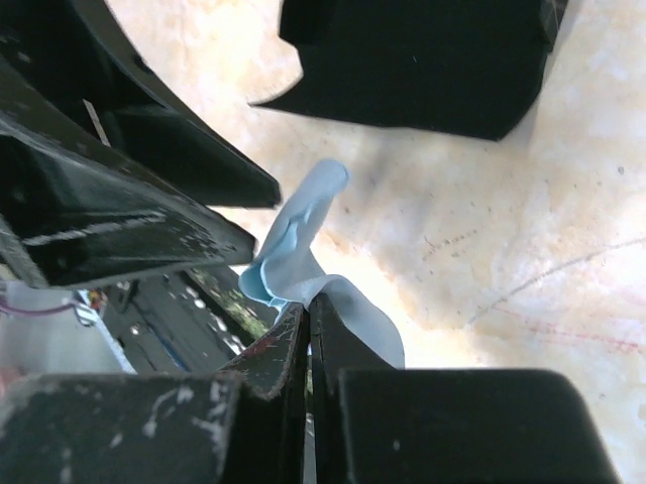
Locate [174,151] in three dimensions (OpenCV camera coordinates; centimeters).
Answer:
(-6.4, -4.0, 17.0)

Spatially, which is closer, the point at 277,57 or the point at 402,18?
the point at 402,18

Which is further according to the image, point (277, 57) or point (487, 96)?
point (277, 57)

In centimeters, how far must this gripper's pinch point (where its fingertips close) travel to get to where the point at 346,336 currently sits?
5.0

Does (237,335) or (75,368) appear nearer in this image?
(237,335)

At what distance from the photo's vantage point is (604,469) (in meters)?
0.030

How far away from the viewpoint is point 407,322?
21.8cm

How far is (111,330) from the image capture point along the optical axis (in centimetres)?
42.4

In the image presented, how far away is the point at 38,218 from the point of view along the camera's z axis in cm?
13.9

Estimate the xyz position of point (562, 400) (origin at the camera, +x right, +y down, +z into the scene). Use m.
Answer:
(0.020, 0.013, 0.033)

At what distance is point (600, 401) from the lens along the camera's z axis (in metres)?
0.162

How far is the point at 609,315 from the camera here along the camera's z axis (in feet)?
0.531

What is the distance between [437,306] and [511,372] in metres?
0.180

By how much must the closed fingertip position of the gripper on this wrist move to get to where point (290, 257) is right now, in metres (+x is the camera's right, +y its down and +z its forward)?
(-0.009, -0.015, 0.009)

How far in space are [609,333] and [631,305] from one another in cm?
1.4

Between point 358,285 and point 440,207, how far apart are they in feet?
0.221

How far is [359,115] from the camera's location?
0.673 feet

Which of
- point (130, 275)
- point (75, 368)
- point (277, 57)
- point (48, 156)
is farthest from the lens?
point (75, 368)

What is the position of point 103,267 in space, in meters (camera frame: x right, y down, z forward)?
(-0.086, 0.009, 0.153)

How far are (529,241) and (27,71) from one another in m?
0.213

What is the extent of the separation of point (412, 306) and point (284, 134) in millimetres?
155

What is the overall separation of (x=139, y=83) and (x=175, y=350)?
10.17 inches

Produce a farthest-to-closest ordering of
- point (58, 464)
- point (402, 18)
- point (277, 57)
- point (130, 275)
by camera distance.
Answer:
point (277, 57) → point (402, 18) → point (130, 275) → point (58, 464)

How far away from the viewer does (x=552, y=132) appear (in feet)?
0.588

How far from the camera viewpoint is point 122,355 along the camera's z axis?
0.407 metres

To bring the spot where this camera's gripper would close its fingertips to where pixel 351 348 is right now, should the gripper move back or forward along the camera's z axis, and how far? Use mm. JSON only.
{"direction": "back", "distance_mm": 58}

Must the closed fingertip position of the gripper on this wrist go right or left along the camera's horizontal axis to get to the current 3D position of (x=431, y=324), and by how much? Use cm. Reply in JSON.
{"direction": "right", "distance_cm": 6.1}
